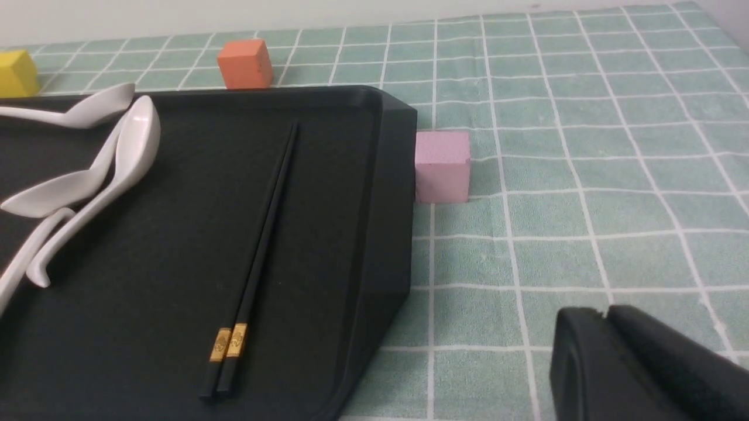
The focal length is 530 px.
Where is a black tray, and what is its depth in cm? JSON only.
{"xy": [175, 328], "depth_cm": 29.5}
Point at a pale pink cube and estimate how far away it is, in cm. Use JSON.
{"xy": [442, 166], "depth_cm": 33.1}
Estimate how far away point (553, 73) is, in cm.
45.9
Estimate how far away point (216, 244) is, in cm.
33.9
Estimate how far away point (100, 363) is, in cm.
28.3
